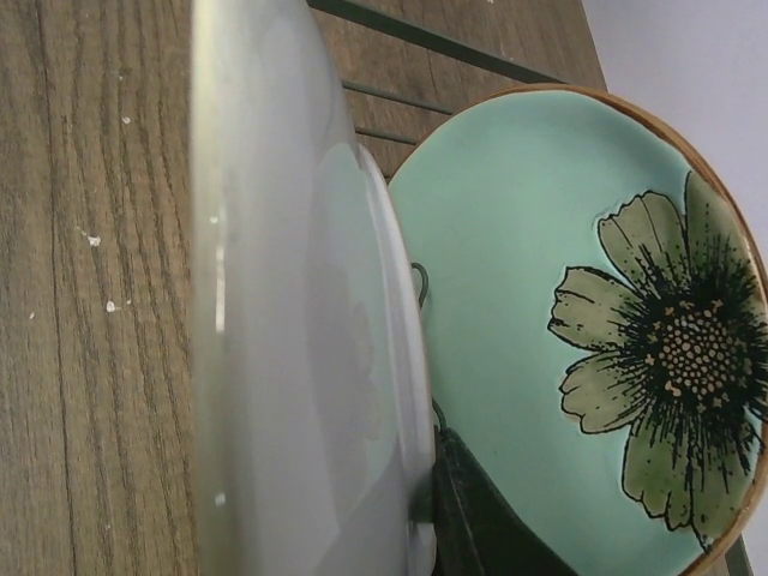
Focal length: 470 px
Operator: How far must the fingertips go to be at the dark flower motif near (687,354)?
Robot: 9.8 cm.
